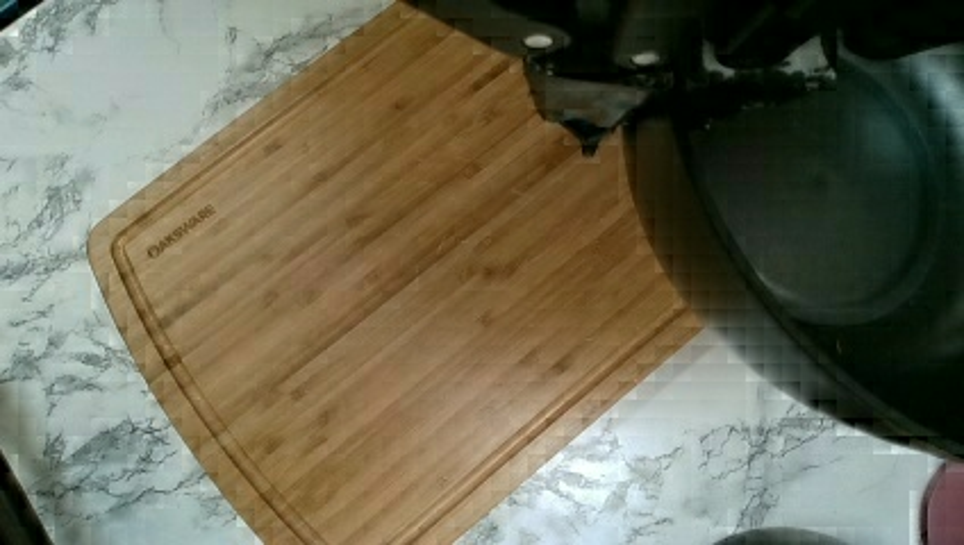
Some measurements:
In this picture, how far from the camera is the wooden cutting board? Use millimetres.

435 millimeters or so.

